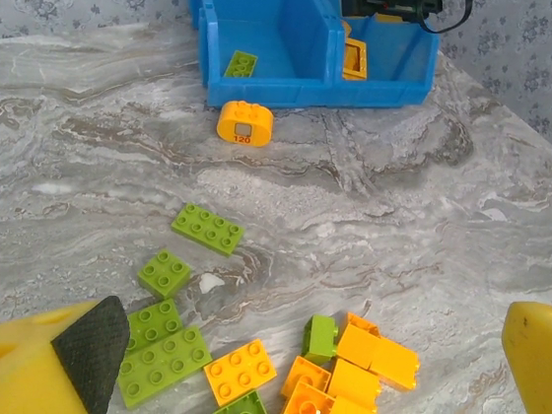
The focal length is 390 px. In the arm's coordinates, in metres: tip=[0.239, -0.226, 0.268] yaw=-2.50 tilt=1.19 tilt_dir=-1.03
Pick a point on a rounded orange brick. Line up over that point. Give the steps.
Rounded orange brick: at (243, 123)
Spot straight below the gripper: below the image
Offset right in the image ≈ -0.027 m
Offset up in the image ≈ 0.302 m
Image right, in the arm's axes = (cos(yaw), sin(yaw)) = (cos(-2.50), sin(-2.50)) = (-0.801, -0.598)
Image up, in the arm's axes = (-sin(yaw), cos(yaw)) = (0.598, -0.801)
Move = offset right · image right + offset up · image up = -0.027 · (-0.801, -0.598) + 0.302 · (0.598, -0.801) = (0.202, -0.226) m
Target = tip + move = (0.239, -0.226) + (0.202, -0.226) = (0.441, -0.452) m
Length of the move = √(0.202² + (-0.226)²) = 0.303 m
Lined up to begin with (within 0.02 m)? 0.303 ≥ 0.02, so no
